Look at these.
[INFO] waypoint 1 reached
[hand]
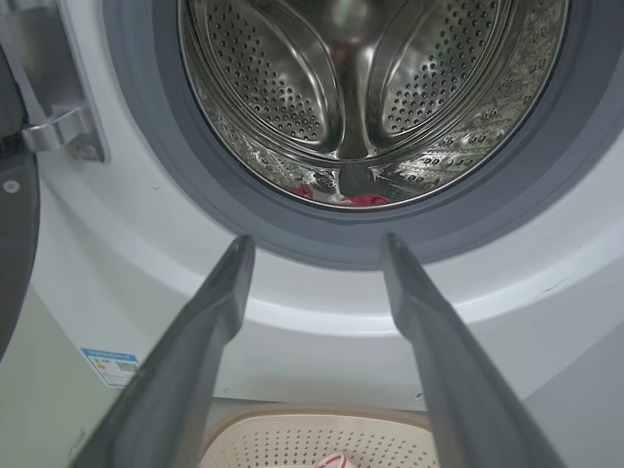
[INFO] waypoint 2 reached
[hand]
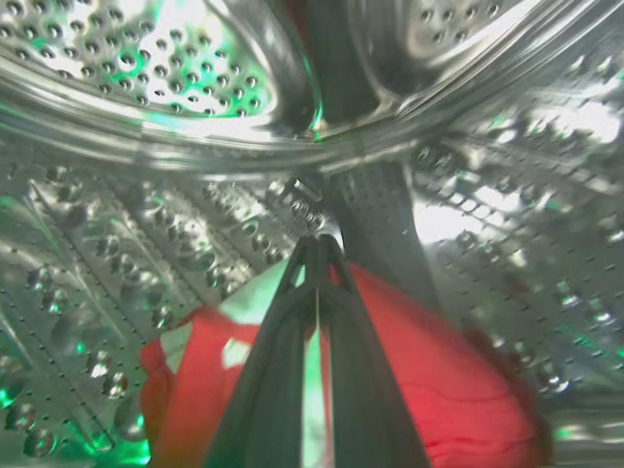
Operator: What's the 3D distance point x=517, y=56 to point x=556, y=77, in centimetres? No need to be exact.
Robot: 3 cm.
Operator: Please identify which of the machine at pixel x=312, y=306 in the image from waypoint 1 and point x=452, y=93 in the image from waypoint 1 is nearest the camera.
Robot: The machine at pixel x=312, y=306 in the image from waypoint 1.
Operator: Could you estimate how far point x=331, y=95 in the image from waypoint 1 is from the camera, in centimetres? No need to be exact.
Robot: 57 cm.
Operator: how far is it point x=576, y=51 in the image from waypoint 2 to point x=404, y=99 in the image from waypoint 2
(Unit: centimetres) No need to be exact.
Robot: 13 cm.
